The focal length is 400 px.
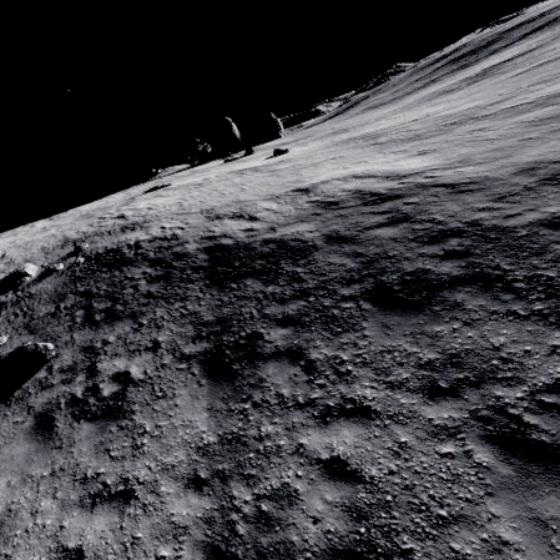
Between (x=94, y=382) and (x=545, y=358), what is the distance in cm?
932

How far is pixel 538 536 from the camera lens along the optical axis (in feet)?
14.4

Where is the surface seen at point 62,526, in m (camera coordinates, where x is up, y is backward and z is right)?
(-4.00, -6.39, -3.54)

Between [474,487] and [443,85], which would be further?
[443,85]

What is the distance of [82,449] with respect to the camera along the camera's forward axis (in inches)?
309

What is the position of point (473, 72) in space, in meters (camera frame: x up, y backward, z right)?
(25.98, -50.79, 23.98)

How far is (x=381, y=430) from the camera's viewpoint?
20.1 ft

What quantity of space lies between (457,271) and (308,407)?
4.53 metres

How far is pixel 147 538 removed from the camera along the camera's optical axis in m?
5.83

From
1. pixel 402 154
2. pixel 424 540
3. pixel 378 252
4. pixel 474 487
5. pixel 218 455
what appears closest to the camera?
pixel 424 540

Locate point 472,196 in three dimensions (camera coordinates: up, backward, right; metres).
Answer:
(2.47, -11.99, 5.57)

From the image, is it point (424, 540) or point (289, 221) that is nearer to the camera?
point (424, 540)

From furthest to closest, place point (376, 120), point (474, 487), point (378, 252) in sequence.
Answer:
point (376, 120)
point (378, 252)
point (474, 487)

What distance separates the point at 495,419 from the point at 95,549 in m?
6.06

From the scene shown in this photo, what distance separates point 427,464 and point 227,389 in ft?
13.3

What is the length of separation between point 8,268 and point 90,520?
18254mm

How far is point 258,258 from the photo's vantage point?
13214 mm

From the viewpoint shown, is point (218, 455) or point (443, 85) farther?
point (443, 85)

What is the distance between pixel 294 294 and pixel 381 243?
9.54ft

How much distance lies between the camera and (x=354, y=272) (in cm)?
1049

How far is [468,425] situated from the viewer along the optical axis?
18.8 feet

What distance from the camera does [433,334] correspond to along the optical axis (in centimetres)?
756

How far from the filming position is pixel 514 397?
586cm
